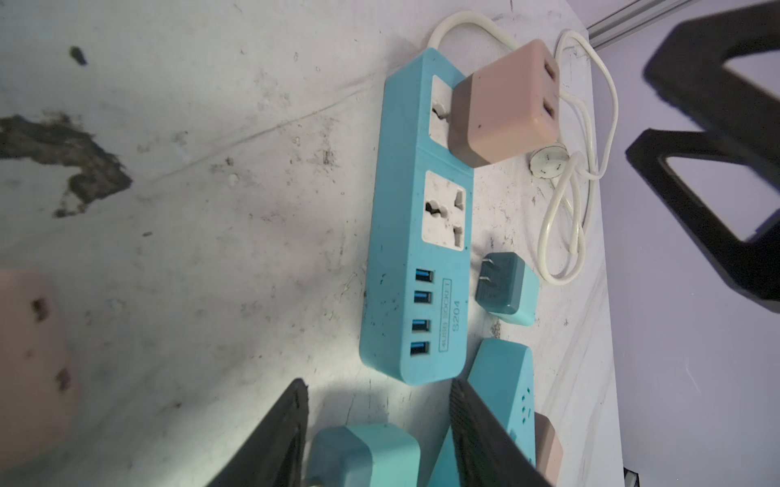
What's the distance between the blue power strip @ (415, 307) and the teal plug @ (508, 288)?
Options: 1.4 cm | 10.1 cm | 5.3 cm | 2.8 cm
10.1 cm
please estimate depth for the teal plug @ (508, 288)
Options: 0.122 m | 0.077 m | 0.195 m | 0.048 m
0.195 m
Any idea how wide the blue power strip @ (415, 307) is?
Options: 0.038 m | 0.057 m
0.057 m
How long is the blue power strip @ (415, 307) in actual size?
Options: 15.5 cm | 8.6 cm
15.5 cm
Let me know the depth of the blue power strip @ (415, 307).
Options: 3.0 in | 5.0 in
5.0 in
